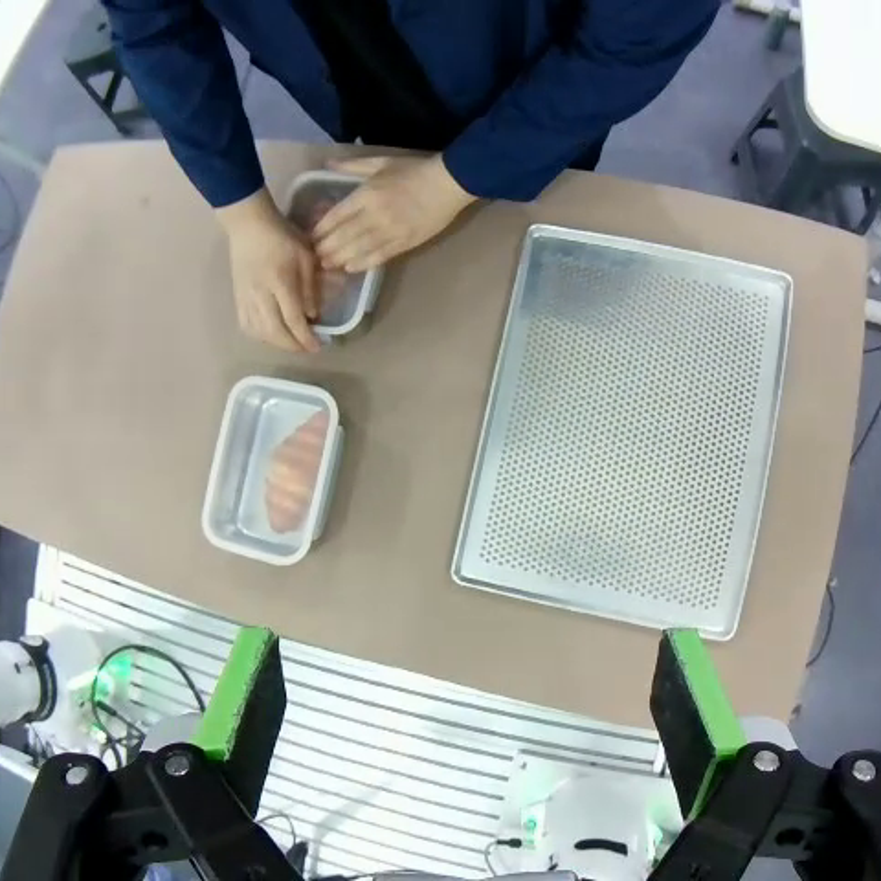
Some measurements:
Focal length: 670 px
**Question:** The tray seen at (623,424) — how wide is it in reality?
**Answer:** Approx. 31.0 cm

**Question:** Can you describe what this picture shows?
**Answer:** A person in a dark blue jacket handles a clear container on a brown-topped table that also holds another container with a pinkish item inside and a perforated metal tray, with black and green gripper fingers in the foreground.

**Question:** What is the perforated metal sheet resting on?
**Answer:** The brown tabletop

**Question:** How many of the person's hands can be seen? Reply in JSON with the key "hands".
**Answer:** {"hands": 2}

